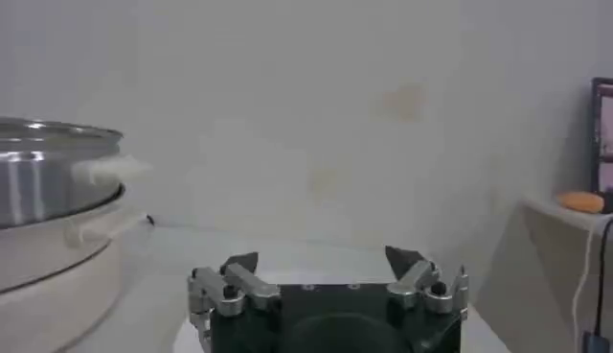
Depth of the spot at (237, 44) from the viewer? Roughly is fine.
62 centimeters
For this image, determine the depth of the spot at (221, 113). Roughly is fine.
65 centimeters
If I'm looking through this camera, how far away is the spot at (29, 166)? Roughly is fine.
26 centimeters
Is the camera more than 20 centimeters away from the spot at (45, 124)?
yes
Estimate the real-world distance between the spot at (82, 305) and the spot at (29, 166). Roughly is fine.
16 centimeters
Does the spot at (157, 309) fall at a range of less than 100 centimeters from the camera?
yes
